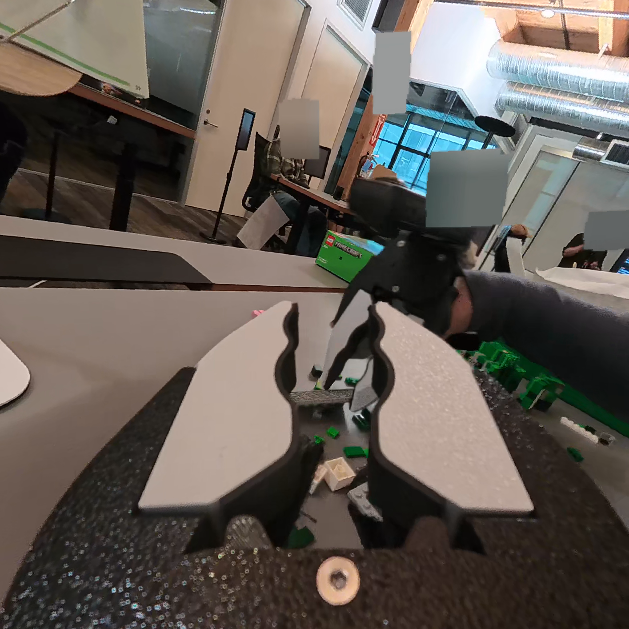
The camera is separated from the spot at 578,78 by 395.3 cm.
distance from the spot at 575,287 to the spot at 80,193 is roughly 360.5 cm
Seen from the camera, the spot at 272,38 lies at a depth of 395.6 cm.
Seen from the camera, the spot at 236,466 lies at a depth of 6.9 cm.
